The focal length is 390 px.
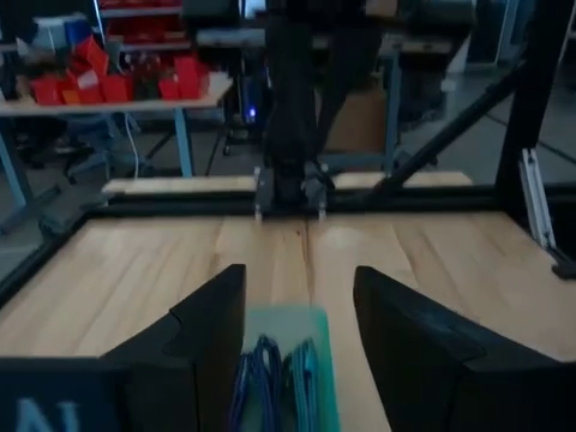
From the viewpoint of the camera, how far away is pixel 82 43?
2.093 m

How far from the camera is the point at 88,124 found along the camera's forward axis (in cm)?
319.7

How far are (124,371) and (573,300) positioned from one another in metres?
0.565

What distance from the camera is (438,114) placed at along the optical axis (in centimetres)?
305.4

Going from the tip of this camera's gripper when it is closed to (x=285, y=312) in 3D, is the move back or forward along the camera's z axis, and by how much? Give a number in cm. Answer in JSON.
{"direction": "forward", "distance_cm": 25.9}

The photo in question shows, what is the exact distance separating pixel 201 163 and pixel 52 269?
2751mm

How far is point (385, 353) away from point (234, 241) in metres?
0.531

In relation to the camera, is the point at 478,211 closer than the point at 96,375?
No

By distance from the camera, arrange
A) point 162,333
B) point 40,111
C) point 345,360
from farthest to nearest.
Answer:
point 40,111, point 345,360, point 162,333

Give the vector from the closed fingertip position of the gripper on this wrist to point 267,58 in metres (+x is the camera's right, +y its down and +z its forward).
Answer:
(-0.020, -0.125, 0.149)

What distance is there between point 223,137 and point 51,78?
1763 mm

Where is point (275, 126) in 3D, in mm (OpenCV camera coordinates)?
(-19, -132, 575)

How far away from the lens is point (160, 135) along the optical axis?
402.3 centimetres

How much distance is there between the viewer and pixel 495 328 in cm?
43.1

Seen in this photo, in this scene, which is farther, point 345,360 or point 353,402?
point 345,360

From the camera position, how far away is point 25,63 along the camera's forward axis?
7.497 feet

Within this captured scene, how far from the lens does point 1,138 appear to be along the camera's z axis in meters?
2.444

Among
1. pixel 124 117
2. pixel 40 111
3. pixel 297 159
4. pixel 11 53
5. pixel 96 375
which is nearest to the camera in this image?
pixel 96 375

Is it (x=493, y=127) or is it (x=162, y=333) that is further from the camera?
(x=493, y=127)

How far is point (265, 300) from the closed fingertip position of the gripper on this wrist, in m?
0.382

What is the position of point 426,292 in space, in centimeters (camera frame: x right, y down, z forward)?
(17.2, 9.5, 48.9)

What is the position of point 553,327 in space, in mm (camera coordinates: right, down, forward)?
(289, 121, 431)

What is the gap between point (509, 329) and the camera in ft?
1.406

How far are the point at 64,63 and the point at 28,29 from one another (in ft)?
8.391

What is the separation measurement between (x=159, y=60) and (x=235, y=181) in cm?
158.1

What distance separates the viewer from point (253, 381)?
0.351m

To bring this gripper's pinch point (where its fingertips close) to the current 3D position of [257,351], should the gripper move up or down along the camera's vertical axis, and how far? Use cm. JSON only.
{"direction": "down", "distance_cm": 10.7}
